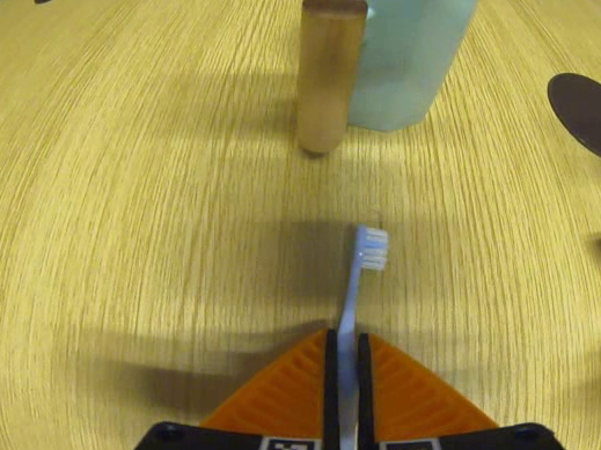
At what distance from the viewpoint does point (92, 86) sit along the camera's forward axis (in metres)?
0.215

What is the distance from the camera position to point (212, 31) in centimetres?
23.3

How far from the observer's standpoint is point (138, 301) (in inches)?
6.32

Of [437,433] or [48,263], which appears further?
[48,263]

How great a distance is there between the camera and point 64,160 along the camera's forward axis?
0.191 m

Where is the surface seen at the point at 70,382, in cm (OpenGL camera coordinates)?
(-11.7, -9.2, -14.3)

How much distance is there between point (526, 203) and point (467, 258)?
0.055 metres

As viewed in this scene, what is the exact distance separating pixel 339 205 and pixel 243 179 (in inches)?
1.99

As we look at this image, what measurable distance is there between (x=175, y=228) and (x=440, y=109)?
0.169 metres

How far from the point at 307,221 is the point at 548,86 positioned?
0.717 ft

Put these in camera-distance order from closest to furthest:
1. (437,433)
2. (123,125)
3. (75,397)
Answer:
(437,433) → (75,397) → (123,125)

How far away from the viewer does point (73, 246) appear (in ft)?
0.559

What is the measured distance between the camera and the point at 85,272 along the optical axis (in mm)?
165

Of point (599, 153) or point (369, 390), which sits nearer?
point (369, 390)

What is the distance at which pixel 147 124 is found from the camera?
199 mm

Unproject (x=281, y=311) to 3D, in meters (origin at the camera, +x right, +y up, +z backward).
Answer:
(-0.009, -0.043, -0.159)

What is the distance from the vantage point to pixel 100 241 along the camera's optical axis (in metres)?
0.172

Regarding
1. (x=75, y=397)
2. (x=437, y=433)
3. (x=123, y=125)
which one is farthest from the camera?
(x=123, y=125)

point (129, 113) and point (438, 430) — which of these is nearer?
point (438, 430)

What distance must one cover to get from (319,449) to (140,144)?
0.621 feet

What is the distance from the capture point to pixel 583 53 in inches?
9.21

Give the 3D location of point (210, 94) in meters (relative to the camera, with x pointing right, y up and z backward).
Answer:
(-0.057, 0.088, -0.207)

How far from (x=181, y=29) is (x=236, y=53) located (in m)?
0.064
